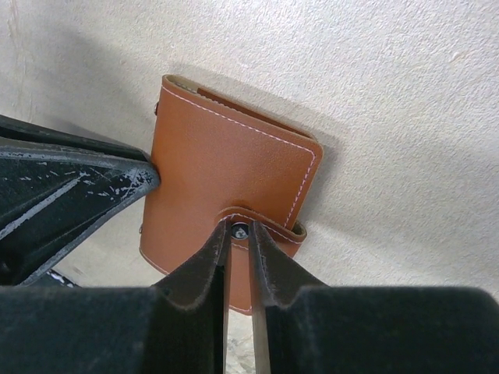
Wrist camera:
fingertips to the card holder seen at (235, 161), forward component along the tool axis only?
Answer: About 21 millimeters
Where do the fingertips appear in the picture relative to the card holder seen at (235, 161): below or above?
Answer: Below
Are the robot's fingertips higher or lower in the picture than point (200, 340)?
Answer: Higher
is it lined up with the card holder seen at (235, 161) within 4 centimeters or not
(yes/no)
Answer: Yes
